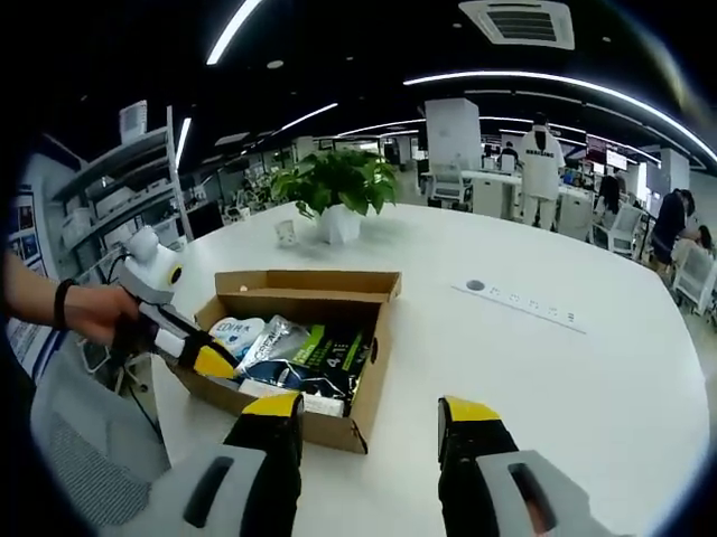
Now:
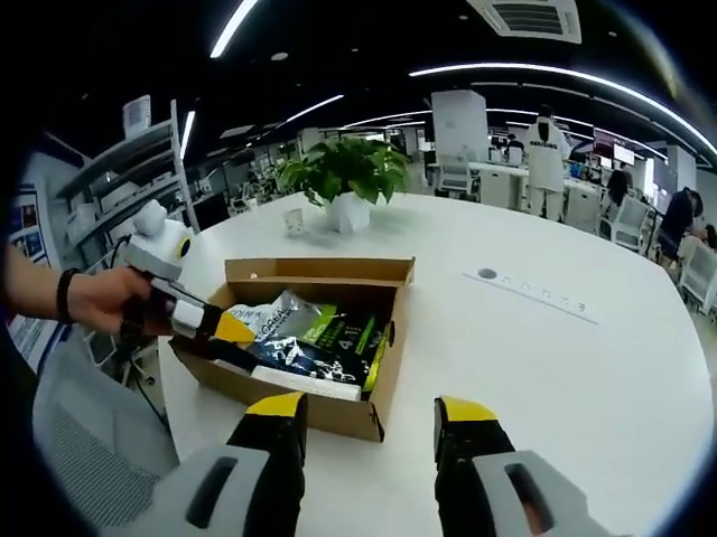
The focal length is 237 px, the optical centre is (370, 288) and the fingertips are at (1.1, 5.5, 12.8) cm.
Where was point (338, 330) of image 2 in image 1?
[327, 349]
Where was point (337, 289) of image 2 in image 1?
[324, 305]
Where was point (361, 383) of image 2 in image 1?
[348, 397]
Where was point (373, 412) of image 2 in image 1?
[354, 427]
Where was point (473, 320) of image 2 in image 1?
[459, 333]
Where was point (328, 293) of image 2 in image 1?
[316, 310]
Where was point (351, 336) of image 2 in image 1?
[338, 353]
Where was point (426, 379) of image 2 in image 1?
[411, 393]
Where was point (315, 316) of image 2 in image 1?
[304, 337]
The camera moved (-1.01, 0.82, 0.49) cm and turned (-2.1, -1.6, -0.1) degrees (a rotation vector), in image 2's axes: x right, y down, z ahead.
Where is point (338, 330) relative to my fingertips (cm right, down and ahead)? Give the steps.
In image 1: (327, 349)
Lens distortion: small
Without the rotation = (327, 349) rotated by (2.1, 1.6, 0.1) degrees = (334, 339)
Disparity in y = 339 − 330 = 9 px, too small to triangulate
Estimated depth ≈ 27.5 cm
Right of the camera ≈ -3.8 cm
Down from the camera ≈ 5.0 cm
Offset = (right, down, depth) − fingertips = (-3.8, 5.0, 27.5) − (1.1, 5.5, 12.8) = (-4.9, -0.5, 14.7) cm
Between the fingers? no
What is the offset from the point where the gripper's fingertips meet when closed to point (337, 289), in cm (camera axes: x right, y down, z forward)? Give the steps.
In image 1: (324, 305)
Lens distortion: small
Without the rotation = (324, 305) rotated by (2.1, 1.6, 0.1) degrees = (331, 296)
Disparity in y = 296 − 289 = 7 px, too small to triangulate
Estimated depth ≈ 29.7 cm
Right of the camera = (x − centre x) × depth / focal length = (337 − 370) × 29.7 / 237 = -4.1 cm
Down from the camera = (y − centre y) × depth / focal length = (289 − 288) × 29.7 / 237 = 0.1 cm
Offset = (right, down, depth) − fingertips = (-4.1, 0.1, 29.7) − (1.1, 5.5, 12.8) = (-5.2, -5.4, 16.9) cm
Between the fingers? no
